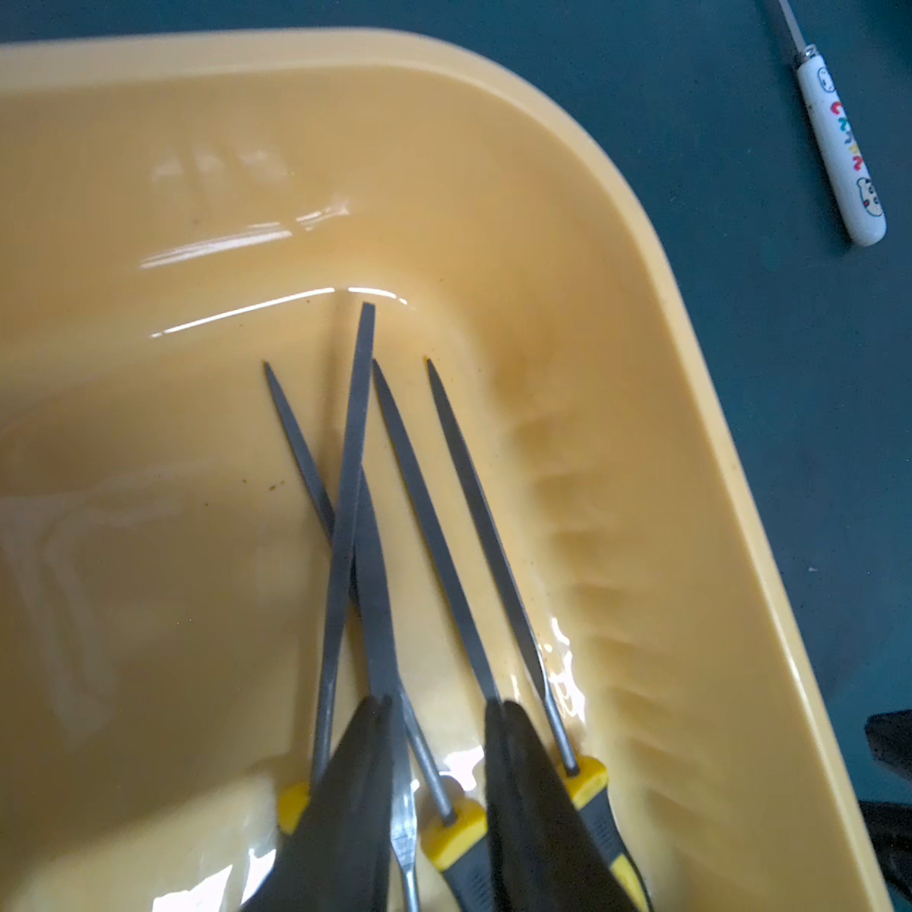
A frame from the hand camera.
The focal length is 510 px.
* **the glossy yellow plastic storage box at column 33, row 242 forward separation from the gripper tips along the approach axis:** 3.1 centimetres
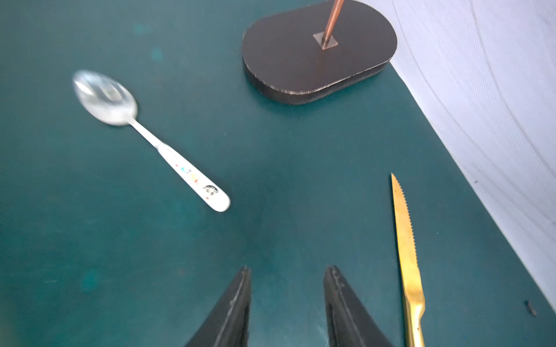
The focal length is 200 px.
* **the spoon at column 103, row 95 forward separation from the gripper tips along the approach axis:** 15.1 centimetres
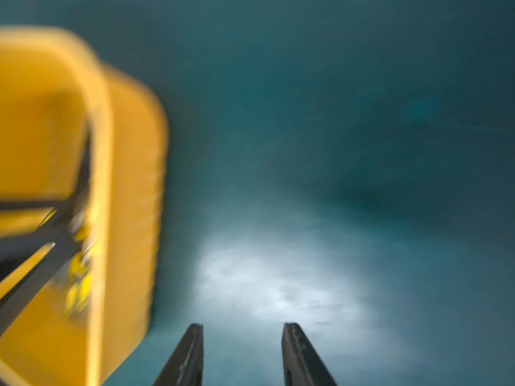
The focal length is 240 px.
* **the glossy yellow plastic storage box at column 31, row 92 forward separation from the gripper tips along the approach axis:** 15.8 centimetres
